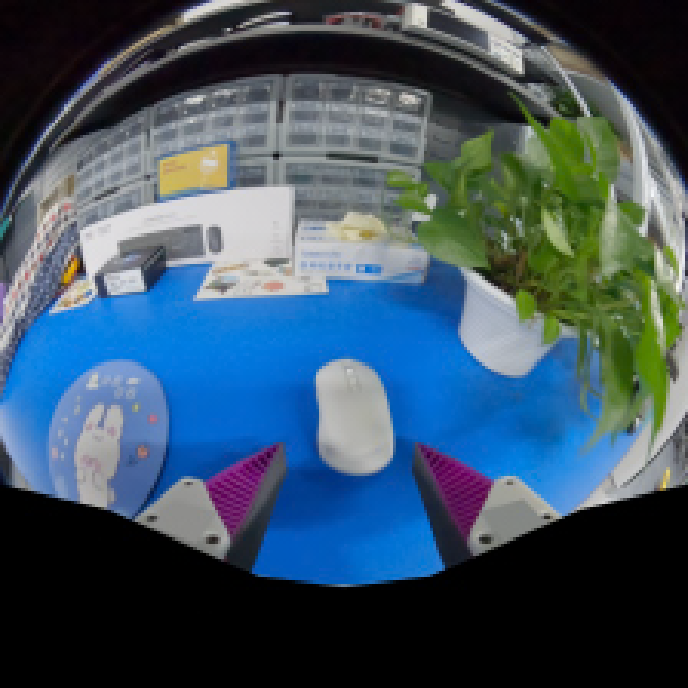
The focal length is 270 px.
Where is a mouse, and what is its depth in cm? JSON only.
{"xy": [354, 431], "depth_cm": 19.9}
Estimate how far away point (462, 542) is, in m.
0.06
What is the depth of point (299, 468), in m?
0.20
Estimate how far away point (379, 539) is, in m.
0.16
